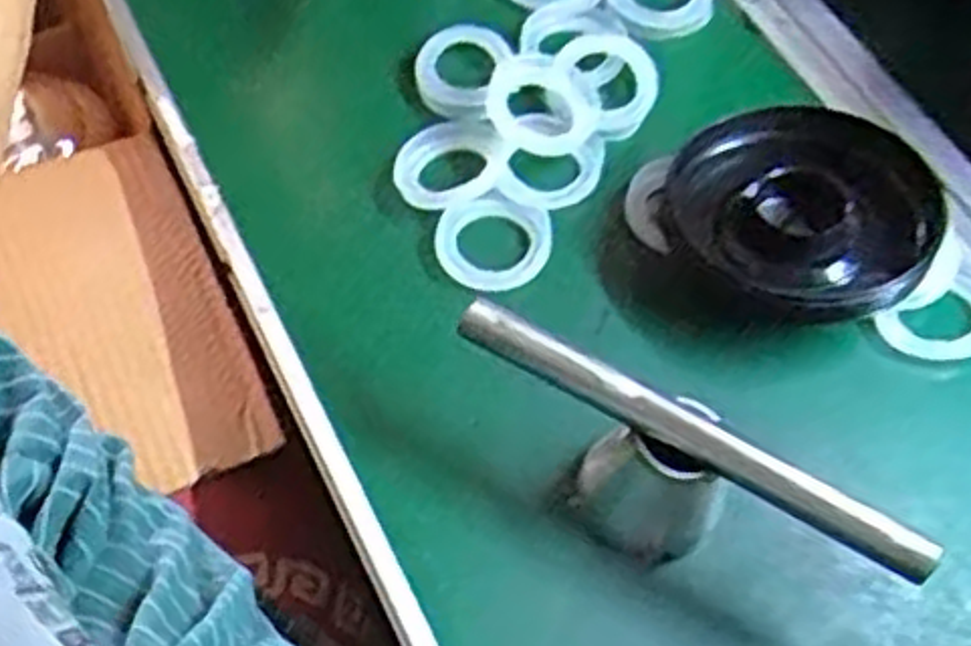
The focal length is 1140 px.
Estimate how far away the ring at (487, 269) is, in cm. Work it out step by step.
Opposite edges: (432, 245), (552, 245)
Physical span ≈ 6.0 cm
Apparent span = 552 − 432 = 120 px
Depth = focal length × physical span ÷ apparent span = 1140 × 6.0 ÷ 120 = 57.0 cm
